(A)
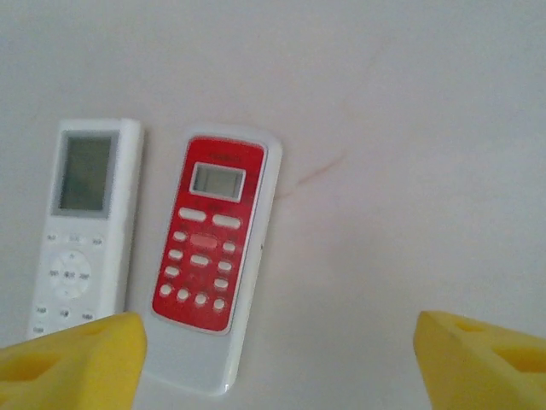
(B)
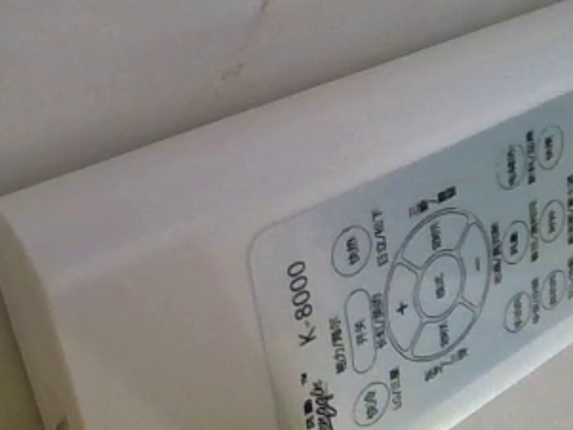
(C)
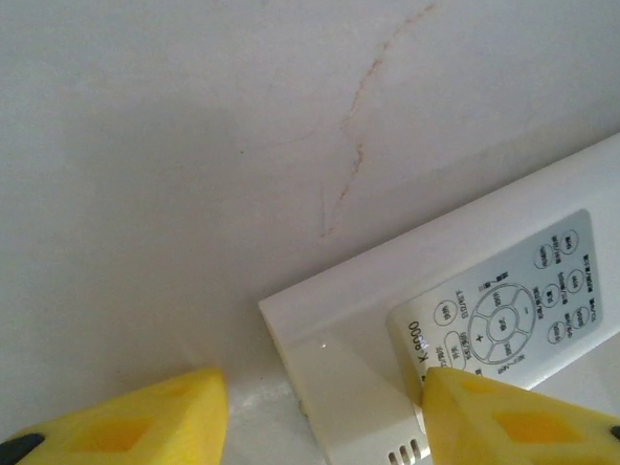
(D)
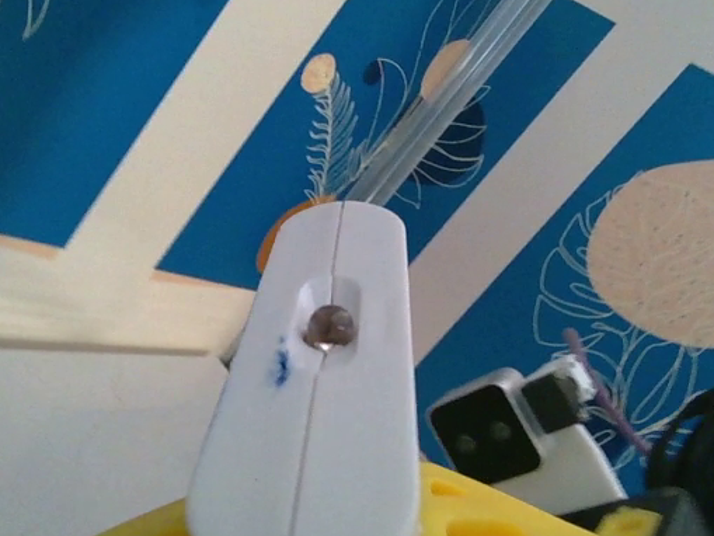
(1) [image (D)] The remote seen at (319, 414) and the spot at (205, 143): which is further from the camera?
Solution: the spot at (205, 143)
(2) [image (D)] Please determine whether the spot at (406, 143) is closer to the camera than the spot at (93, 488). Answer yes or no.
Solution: no
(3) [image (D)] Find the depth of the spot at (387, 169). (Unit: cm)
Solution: 85.7 cm
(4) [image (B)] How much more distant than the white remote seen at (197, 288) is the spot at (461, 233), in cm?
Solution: 2.4 cm
